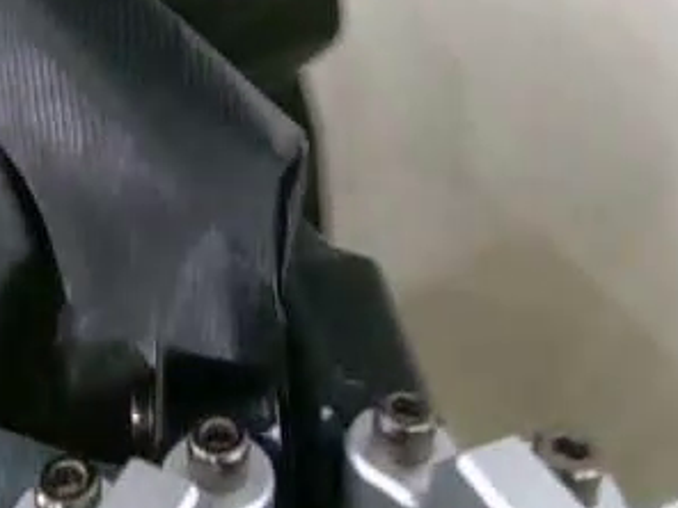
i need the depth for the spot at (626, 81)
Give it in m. 0.225 metres from the camera.
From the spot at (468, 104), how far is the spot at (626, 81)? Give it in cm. Just about 5.1 centimetres.
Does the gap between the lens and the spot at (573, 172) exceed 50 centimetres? Nope.
